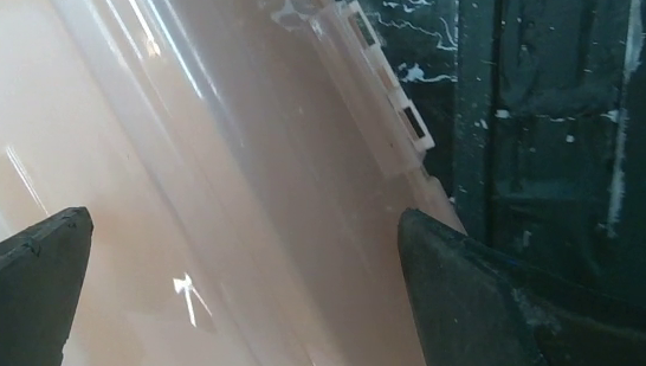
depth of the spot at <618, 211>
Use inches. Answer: 12.4 in
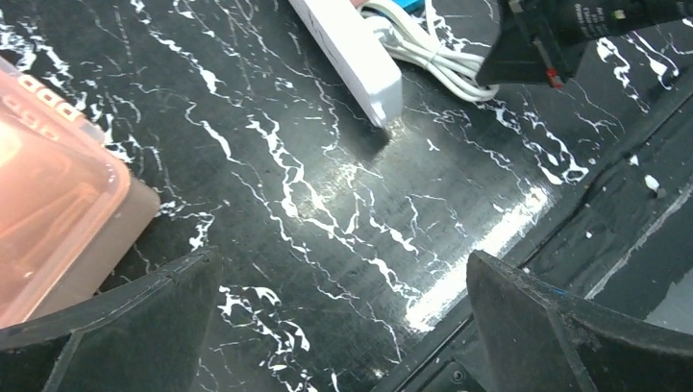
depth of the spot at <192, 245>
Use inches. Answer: 16.2 in
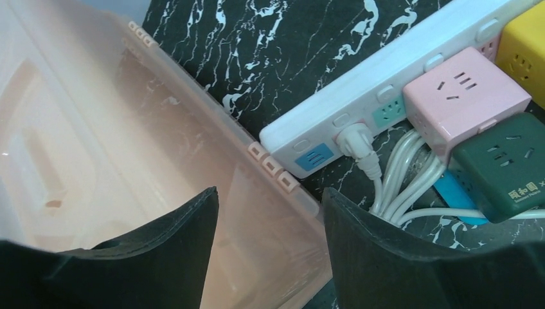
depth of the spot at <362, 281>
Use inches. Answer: 3.3 in
